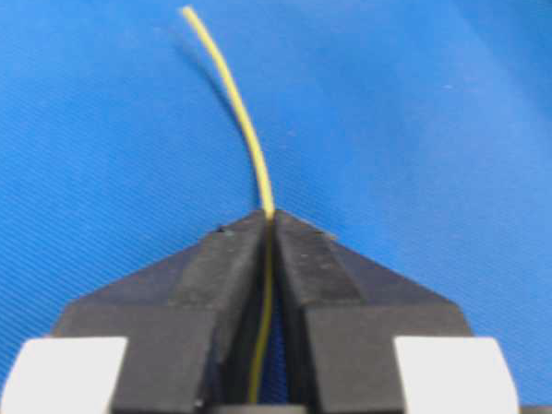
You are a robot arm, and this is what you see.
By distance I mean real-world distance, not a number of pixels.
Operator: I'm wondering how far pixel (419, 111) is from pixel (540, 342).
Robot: Around 6.6 centimetres.
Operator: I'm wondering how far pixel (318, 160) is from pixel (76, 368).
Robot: Around 9.5 centimetres.
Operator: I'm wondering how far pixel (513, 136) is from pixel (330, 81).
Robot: Around 5.3 centimetres.
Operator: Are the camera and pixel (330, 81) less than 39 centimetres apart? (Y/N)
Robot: Y.
